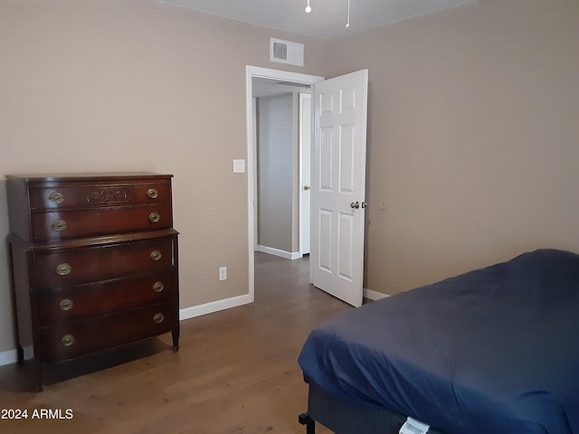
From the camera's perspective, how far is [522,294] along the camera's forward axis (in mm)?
2199

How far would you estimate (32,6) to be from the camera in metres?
2.68

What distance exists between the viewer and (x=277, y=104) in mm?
5762

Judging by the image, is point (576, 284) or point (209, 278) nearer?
point (576, 284)

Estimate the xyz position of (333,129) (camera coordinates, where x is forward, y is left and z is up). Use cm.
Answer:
(399, -41, 82)

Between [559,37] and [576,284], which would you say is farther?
[559,37]

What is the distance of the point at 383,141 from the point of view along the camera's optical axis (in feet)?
12.6

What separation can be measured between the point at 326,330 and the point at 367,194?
2.36 metres

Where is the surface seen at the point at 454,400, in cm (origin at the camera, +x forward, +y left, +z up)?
(141, -55, -61)

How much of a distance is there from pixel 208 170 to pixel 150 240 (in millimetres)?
1005

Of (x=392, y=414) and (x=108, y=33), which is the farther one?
(x=108, y=33)

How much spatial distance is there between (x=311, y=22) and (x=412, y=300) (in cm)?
261

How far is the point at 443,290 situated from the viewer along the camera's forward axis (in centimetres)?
229

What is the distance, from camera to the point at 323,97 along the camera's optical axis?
161 inches

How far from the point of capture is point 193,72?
343 cm

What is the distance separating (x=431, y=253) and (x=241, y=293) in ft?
5.66

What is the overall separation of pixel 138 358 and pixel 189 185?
1.37 m

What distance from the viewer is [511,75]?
2949 mm

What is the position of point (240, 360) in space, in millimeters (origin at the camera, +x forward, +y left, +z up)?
(2902, 335, -974)

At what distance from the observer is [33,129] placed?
9.04 ft

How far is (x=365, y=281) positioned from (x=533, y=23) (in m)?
2.49

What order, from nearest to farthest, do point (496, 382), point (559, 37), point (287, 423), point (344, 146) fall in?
point (496, 382) → point (287, 423) → point (559, 37) → point (344, 146)

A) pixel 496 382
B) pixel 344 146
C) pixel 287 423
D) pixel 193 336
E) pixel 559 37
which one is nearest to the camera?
pixel 496 382
